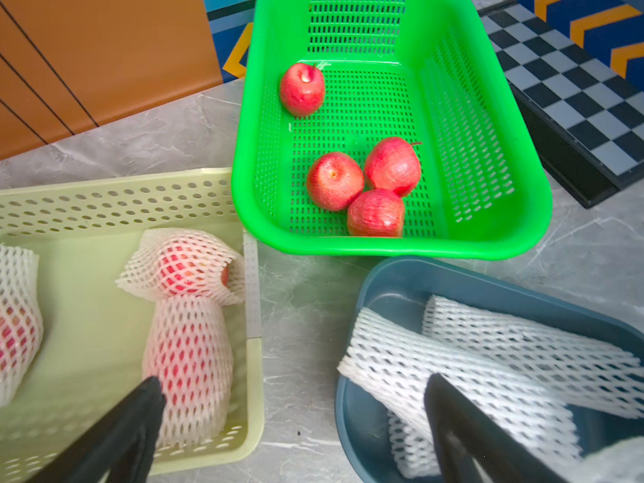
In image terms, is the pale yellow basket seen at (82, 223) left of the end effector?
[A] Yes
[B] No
[A] Yes
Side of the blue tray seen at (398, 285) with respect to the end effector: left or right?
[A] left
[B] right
[B] right
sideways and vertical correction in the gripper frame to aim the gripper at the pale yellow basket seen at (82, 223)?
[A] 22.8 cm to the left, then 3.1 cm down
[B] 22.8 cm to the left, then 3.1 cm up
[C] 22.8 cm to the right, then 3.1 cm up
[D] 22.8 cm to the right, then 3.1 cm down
[A] 22.8 cm to the left, then 3.1 cm down
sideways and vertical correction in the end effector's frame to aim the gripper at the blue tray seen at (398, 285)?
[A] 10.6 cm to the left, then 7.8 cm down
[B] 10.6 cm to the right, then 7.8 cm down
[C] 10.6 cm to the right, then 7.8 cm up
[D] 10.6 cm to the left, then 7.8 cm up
[B] 10.6 cm to the right, then 7.8 cm down
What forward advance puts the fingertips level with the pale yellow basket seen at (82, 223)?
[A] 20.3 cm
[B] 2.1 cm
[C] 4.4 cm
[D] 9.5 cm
[A] 20.3 cm
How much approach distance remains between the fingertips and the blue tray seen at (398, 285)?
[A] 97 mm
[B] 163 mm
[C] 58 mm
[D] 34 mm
[B] 163 mm
